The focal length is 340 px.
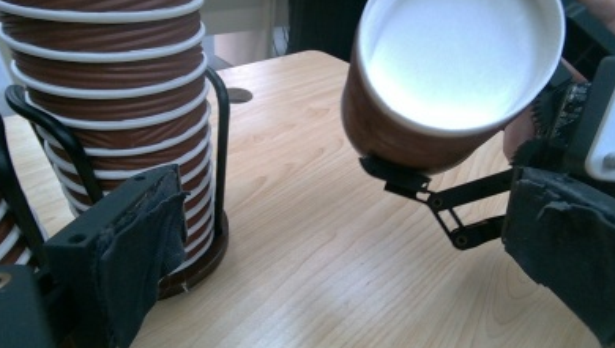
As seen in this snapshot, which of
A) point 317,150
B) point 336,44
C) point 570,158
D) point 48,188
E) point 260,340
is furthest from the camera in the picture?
point 336,44

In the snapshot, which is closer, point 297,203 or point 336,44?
point 297,203

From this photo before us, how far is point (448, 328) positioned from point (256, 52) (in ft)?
6.729

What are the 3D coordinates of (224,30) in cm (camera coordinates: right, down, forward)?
(-42.8, -74.3, 176.5)

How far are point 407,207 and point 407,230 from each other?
31 millimetres

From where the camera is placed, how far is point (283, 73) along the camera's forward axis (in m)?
0.556

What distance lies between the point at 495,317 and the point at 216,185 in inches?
8.52

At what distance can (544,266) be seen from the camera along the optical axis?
7.7cm

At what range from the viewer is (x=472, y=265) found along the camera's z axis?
0.275 m

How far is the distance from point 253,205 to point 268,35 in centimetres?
181.4

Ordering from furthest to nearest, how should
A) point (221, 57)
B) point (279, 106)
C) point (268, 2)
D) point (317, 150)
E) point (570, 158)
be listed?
point (221, 57)
point (268, 2)
point (279, 106)
point (317, 150)
point (570, 158)

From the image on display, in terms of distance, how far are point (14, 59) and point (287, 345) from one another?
0.204 metres

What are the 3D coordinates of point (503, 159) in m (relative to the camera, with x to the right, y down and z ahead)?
(0.241, -0.018, 0.418)

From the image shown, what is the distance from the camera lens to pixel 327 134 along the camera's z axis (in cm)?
41.7

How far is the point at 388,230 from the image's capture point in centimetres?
29.8

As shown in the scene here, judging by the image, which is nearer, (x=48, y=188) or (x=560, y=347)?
(x=560, y=347)

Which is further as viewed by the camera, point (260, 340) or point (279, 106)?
point (279, 106)

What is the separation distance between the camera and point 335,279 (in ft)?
0.828

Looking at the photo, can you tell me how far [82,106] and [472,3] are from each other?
0.523ft

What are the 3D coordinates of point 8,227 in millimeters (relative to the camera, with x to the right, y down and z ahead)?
(-127, 23, 145)

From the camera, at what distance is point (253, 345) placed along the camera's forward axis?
0.682ft

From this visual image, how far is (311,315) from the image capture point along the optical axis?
0.748 ft

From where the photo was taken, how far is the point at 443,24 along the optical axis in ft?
0.371
